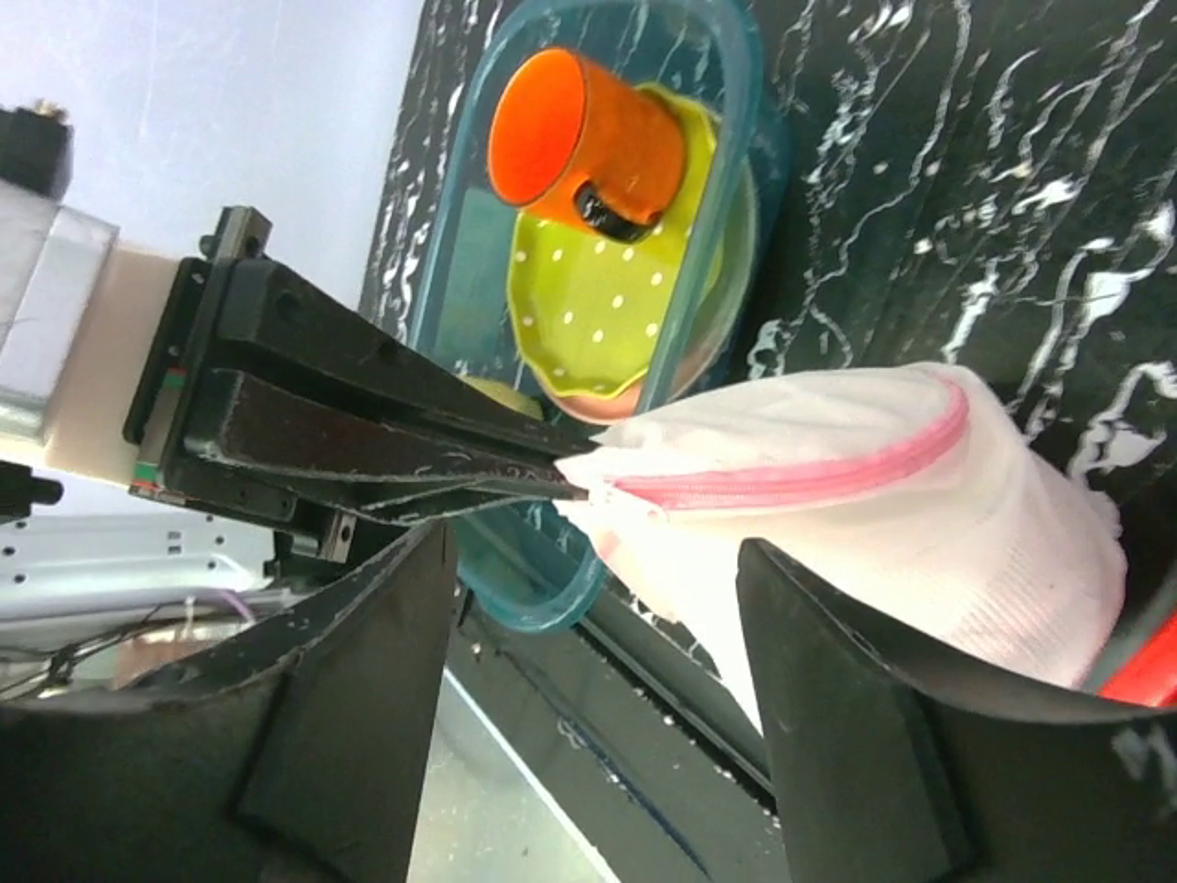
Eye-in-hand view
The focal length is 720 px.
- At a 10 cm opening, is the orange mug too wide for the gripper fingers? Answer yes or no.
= no
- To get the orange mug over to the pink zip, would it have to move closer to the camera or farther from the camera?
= closer
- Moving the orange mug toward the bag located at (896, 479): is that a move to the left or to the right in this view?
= right
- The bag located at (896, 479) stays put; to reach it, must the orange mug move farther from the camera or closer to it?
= closer
